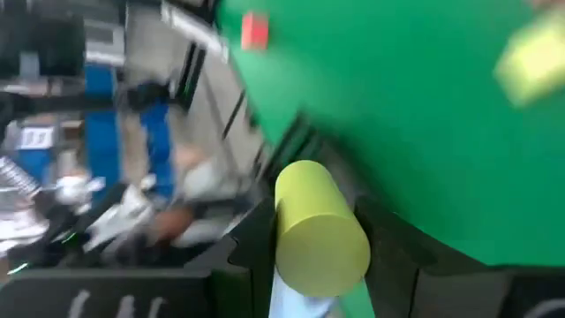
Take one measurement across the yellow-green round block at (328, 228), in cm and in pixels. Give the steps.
Actual span ~ 2.5 cm
Edges: (277, 229), (362, 228)
Span in the image = sqrt((362 - 277)**2 + (229 - 228)**2) = 85 px
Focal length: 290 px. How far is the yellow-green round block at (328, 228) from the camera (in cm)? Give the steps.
Distance from the camera = focal length * actual span / span in the image = 290 * 2.5 / 85 = 8.5 cm
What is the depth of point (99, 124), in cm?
271.6
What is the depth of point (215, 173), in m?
0.964
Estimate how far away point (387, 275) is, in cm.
7.2
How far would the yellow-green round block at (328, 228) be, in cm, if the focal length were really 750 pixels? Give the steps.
Distance from the camera = focal length * actual span / span in the image = 750 * 2.5 / 85 = 22.1 cm
